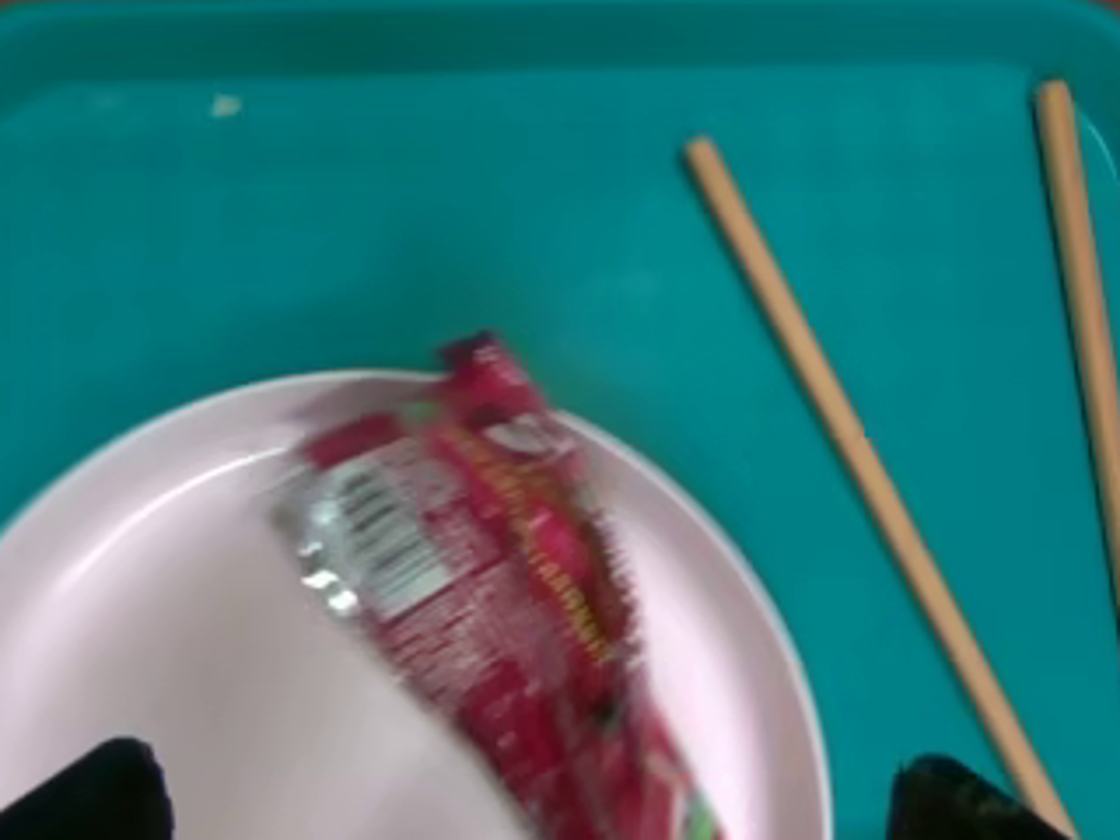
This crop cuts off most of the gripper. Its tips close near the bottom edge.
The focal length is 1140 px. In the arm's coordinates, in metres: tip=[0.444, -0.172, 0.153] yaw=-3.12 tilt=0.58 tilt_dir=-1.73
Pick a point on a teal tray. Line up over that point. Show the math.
Teal tray: at (197, 197)
Spot straight below the gripper: (451, 640)
Gap right in the picture ≈ -0.056 m
Gap up in the picture ≈ 0.093 m
Picture right, in the arm's axes = (cos(yaw), sin(yaw)) = (cos(-3.12), sin(-3.12)) = (-1.000, -0.022)
Picture up, in the arm's axes = (-sin(yaw), cos(yaw)) = (0.022, -1.000)
Move = gap right · picture right + gap up · picture up = -0.056 · (-1.000, -0.022) + 0.093 · (0.022, -1.000) = (0.058, -0.092) m
Goal = tip + move = (0.444, -0.172) + (0.058, -0.092) = (0.502, -0.264) m
Length of the move = √(0.058² + (-0.092)²) = 0.109 m
Already lined up (within 0.02 m)? 0.109 ≥ 0.02, so no
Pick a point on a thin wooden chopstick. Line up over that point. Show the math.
Thin wooden chopstick: at (712, 173)
Spot straight below the gripper: (451, 640)
Gap right in the picture ≈ 0.057 m
Gap up in the picture ≈ 0.102 m
Picture right, in the arm's axes = (cos(yaw), sin(yaw)) = (cos(-3.12), sin(-3.12)) = (-1.000, -0.022)
Picture up, in the arm's axes = (-sin(yaw), cos(yaw)) = (0.022, -1.000)
Move = gap right · picture right + gap up · picture up = 0.057 · (-1.000, -0.022) + 0.102 · (0.022, -1.000) = (-0.055, -0.103) m
Goal = tip + move = (0.444, -0.172) + (-0.055, -0.103) = (0.389, -0.275) m
Length of the move = √((-0.055)² + (-0.103)²) = 0.117 m
Already lined up (within 0.02 m)? 0.117 ≥ 0.02, so no
